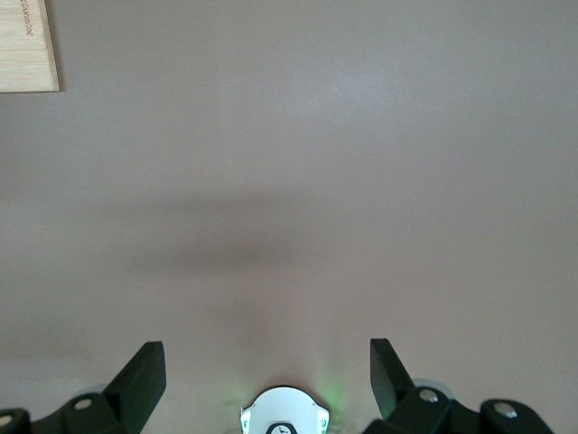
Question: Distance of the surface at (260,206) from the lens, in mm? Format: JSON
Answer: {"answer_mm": 649}

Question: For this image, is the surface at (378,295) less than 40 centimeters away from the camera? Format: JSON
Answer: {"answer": false}

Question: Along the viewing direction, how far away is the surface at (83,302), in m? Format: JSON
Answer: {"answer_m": 0.702}

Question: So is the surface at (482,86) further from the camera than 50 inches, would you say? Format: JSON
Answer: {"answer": false}

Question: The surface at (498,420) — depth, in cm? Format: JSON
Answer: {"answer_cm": 9.1}

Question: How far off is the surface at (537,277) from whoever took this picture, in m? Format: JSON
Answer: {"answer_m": 0.670}

